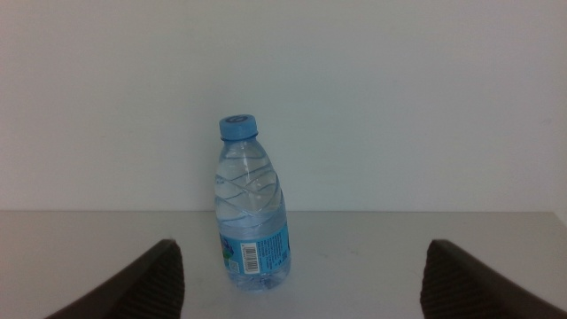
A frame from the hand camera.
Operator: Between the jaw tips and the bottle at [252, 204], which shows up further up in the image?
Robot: In the image, the bottle at [252, 204] appears further up.
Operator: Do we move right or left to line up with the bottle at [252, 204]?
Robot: For the bottle at [252, 204], it's left.
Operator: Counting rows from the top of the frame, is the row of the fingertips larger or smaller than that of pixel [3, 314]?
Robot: The row number is smaller for the fingertips.
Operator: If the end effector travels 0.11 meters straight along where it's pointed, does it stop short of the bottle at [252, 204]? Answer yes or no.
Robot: yes
